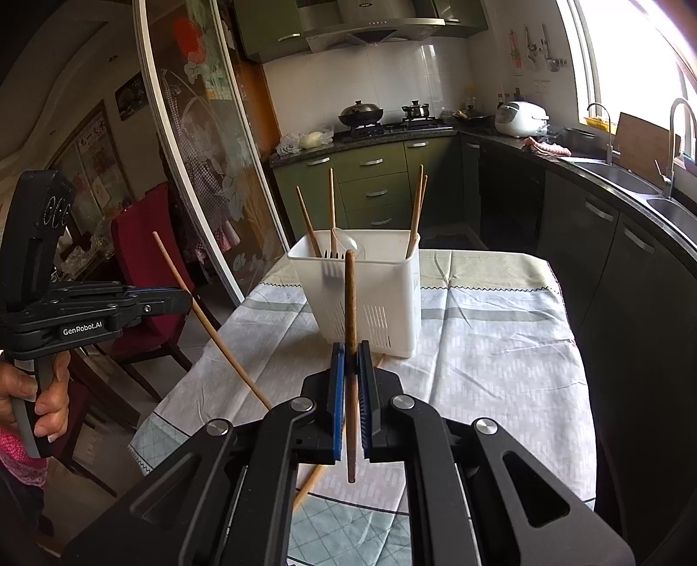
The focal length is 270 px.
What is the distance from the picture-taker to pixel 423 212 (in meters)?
1.827

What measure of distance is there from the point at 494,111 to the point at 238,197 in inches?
73.57

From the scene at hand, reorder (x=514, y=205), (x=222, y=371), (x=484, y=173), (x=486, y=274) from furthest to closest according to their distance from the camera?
(x=484, y=173), (x=514, y=205), (x=486, y=274), (x=222, y=371)

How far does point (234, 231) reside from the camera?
1085 mm

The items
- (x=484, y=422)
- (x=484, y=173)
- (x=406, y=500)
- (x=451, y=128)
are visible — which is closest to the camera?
(x=484, y=422)

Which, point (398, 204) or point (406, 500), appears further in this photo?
point (398, 204)

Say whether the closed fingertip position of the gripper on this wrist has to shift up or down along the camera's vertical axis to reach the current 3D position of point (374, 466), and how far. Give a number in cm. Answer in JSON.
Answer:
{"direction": "down", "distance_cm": 15.4}

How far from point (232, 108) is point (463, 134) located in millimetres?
1386

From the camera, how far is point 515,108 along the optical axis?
98.7cm

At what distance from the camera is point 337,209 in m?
1.808

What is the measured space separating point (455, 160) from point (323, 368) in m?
1.724

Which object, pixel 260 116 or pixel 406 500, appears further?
pixel 260 116

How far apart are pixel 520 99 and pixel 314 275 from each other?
1.936 meters

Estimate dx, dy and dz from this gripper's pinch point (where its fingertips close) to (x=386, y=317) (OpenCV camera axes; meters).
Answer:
(0.044, -0.003, 0.172)

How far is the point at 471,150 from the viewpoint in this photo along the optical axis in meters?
1.358

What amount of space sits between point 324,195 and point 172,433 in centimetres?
167.4

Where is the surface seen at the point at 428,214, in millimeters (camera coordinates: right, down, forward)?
(595, -530, 1841)

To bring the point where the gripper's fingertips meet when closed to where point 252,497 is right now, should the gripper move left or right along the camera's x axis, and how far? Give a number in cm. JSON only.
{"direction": "left", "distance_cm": 2.3}

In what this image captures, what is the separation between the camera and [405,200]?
5.805 ft

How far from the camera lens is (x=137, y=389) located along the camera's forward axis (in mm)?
1289

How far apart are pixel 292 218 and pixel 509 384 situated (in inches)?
70.07

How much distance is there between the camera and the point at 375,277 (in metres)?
0.267

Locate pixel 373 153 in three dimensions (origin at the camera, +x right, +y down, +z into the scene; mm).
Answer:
(172, -856, 1556)

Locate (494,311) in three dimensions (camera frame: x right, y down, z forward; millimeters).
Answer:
(226, 37, 365)

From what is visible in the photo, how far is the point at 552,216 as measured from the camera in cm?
80.0

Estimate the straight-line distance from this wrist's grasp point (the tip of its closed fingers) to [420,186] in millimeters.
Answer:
192

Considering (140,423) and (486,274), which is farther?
(140,423)
